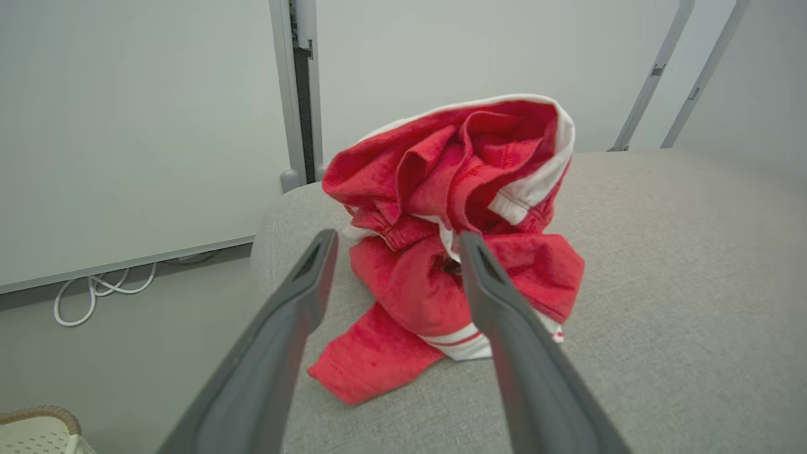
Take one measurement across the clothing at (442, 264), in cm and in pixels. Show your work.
True size ≈ 16.3 cm
Edge pixels: (432, 111), (449, 357)
Size in the image = √((449 - 432)² + (357 - 111)²) = 247 px
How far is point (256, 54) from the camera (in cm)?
53.8
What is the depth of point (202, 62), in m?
0.51
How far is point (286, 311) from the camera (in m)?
0.07
